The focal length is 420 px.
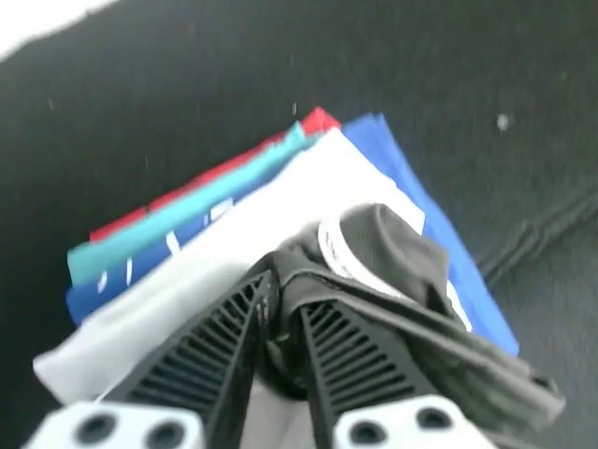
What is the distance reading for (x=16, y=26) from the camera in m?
0.30

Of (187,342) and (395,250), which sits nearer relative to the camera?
(187,342)

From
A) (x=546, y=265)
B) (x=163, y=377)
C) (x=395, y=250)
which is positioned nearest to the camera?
(x=163, y=377)

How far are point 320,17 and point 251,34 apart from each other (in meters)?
0.05

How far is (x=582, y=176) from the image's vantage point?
25.2 cm

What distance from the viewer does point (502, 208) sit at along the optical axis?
0.25 meters

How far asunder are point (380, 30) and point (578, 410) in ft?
0.83

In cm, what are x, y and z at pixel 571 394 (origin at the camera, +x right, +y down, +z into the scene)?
(15.1, 9.6, 23.2)

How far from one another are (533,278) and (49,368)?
0.814 feet

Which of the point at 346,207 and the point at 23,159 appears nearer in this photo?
the point at 346,207

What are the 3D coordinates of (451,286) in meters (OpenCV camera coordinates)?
(0.074, 0.032, 0.201)

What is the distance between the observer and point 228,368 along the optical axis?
3.63 inches

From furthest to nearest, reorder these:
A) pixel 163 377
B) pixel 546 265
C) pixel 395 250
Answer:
pixel 546 265
pixel 395 250
pixel 163 377

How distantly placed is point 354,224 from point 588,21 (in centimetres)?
22.9

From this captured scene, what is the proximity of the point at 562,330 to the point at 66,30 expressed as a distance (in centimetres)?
36.9

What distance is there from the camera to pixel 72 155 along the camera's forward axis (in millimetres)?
281

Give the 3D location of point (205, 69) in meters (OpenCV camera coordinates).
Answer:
(-0.059, -0.099, 0.284)

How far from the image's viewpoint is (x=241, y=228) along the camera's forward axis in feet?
0.60

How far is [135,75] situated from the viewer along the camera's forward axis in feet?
0.94

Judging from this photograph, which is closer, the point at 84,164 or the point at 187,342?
the point at 187,342

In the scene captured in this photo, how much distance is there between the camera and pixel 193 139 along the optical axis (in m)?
0.28

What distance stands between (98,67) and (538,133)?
0.29 meters

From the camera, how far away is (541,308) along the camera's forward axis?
0.792ft
